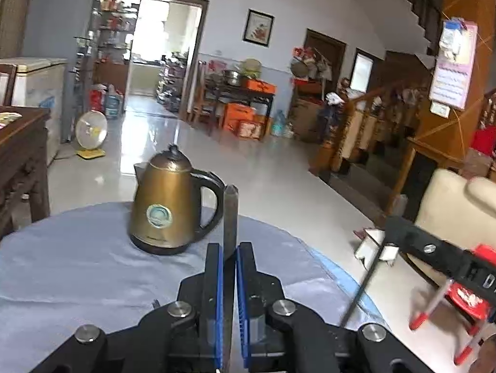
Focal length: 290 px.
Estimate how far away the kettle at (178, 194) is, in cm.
65.5
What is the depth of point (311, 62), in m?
4.981
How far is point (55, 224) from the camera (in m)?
0.639
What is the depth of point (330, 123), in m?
3.319
